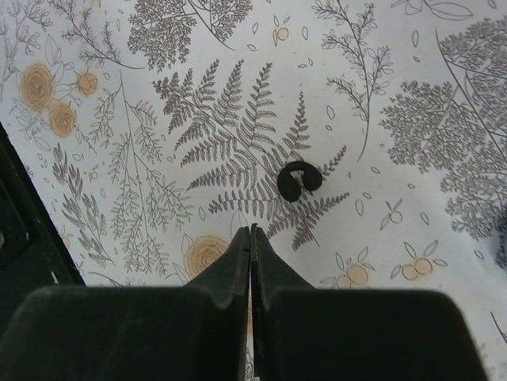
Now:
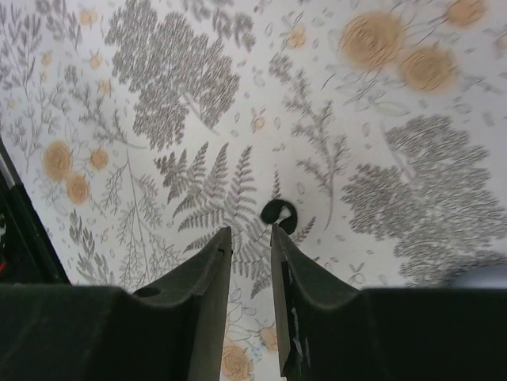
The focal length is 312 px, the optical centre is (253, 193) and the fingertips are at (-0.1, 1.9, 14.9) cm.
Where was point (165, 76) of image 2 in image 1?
out of view
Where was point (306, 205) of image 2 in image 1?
[337, 132]
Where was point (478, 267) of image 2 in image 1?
out of view
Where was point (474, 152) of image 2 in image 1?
out of view
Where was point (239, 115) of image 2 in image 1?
[258, 25]
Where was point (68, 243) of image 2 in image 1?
[52, 182]
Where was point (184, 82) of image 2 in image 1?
out of view
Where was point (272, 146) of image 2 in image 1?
[297, 62]
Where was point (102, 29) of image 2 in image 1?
out of view
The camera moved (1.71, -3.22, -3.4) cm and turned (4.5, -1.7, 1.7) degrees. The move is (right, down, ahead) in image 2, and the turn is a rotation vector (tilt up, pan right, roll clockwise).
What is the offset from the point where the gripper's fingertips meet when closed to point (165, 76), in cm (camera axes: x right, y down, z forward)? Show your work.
In image 1: out of view, so can't triangulate
Estimated depth ≈ 26.6 cm
Right of the camera ≈ -7.6 cm
Down from the camera ≈ -10.1 cm
Offset = (right, down, depth) - fingertips = (-7.6, -10.1, 26.6) - (-0.1, 1.9, 14.9) = (-7.5, -12.0, 11.7) cm
Between the fingers? no
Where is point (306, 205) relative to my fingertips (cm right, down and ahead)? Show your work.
In image 1: (337, 132)
Lens distortion: small
With the camera's turn undone = (337, 132) rotated by (-4.5, 1.7, -1.7) degrees = (344, 154)
Shift in y = 154 - 205 = -51 px
Pixels from centre = 154 - 193 = -39 px
Depth = (focal length * move down - pixels from centre * move ahead) / shift = (312 * (-3.22) - (-39) * (-3.4)) / (-51) = (-1004.64 - 132.6) / (-51) = -1137.24 / (-51) = 22.3 cm
Right of the camera = (x - centre x) * depth / focal length = (306 - 253) * 22.3 / 312 = 3.8 cm
Down from the camera = (y - centre y) * depth / focal length = (205 - 193) * 22.3 / 312 = 0.9 cm
Offset = (right, down, depth) - fingertips = (3.8, 0.9, 22.3) - (-0.1, 1.9, 14.9) = (3.9, -1.0, 7.4) cm
Between the fingers? no
